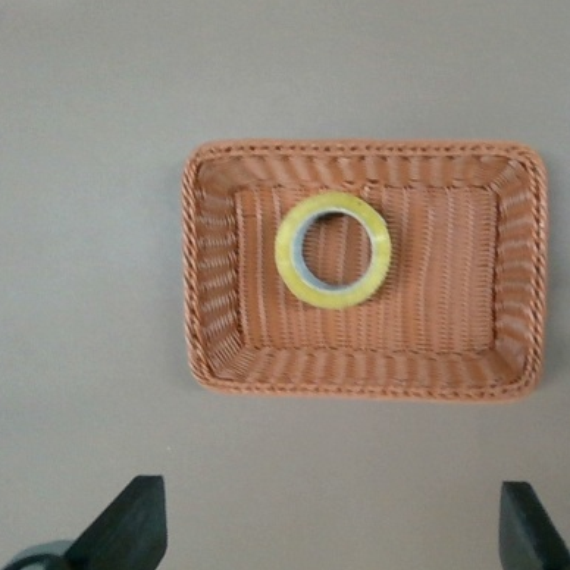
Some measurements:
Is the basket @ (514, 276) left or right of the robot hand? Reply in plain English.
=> Right, as far as I can tell.
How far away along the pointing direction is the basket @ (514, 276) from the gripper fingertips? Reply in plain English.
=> Still 0.400 m.
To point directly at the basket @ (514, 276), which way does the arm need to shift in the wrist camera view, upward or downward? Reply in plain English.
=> Shift up.
